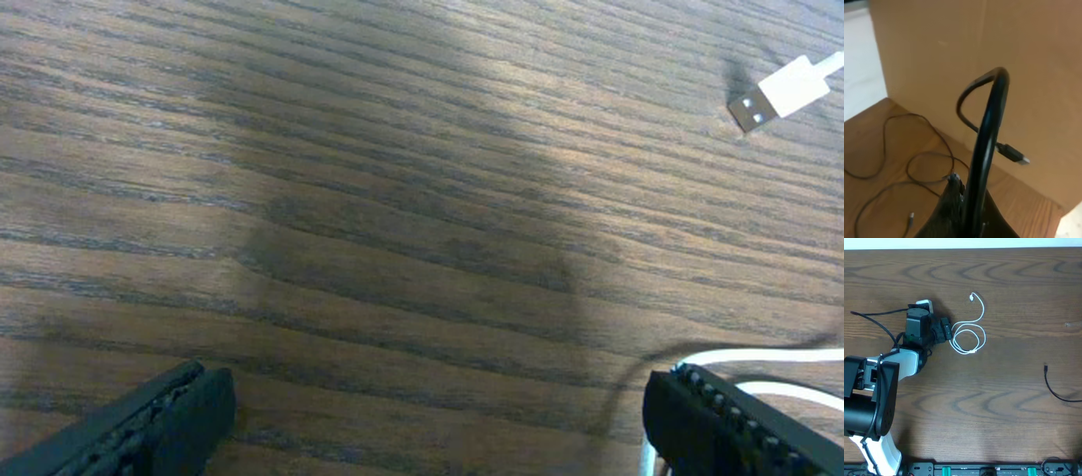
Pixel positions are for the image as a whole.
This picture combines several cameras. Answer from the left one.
vertical distance from gripper axis to the white plug seen at (776, 93) (tool frame)? Answer in a sentence. Aligning the fingers with the white plug seen at (776, 93), as seen in the wrist camera, takes a vertical move of 0.035 meters up.
How far should the hand move laterally to line up with the white plug seen at (776, 93)? Answer in a sentence. To line the gripper up with the white plug seen at (776, 93), it needs to move 0.111 meters to the right.
how far forward must the claw go to be level with the white plug seen at (776, 93)
Answer in a sentence. Counting only the direction the gripper points, the white plug seen at (776, 93) is ahead of the jaw tips by 0.096 meters.
